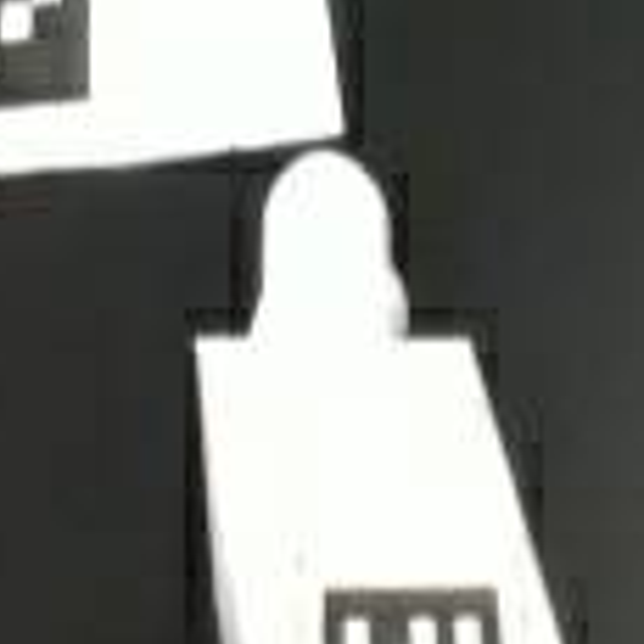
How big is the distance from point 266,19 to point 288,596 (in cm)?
11.0

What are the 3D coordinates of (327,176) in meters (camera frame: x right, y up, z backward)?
(0.001, 0.012, -0.135)

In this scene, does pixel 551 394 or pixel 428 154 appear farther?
pixel 428 154

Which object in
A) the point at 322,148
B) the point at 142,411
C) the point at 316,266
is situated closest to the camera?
the point at 316,266

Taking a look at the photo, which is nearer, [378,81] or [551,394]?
[551,394]

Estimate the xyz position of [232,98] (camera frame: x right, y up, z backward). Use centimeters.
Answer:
(-1.8, 2.6, -18.2)

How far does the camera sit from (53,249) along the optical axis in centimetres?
16.5

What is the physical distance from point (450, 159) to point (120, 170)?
0.213 feet

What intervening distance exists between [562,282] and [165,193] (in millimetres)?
76

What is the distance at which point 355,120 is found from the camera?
0.180 m

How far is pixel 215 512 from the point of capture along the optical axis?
0.106 metres

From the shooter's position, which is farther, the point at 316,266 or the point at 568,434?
the point at 568,434

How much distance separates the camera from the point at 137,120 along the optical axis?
0.179 meters

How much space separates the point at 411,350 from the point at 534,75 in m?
0.087

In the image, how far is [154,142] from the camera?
0.177 m

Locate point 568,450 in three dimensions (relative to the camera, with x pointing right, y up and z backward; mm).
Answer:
(42, -12, -150)

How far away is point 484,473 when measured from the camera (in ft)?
0.342

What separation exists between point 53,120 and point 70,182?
0.011 metres

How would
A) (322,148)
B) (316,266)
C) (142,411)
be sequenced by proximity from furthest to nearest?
(322,148) > (142,411) > (316,266)

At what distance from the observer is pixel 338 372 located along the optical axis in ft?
0.362

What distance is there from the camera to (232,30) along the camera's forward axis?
0.190m

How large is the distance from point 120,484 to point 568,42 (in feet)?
0.358

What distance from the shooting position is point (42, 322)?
0.158 meters
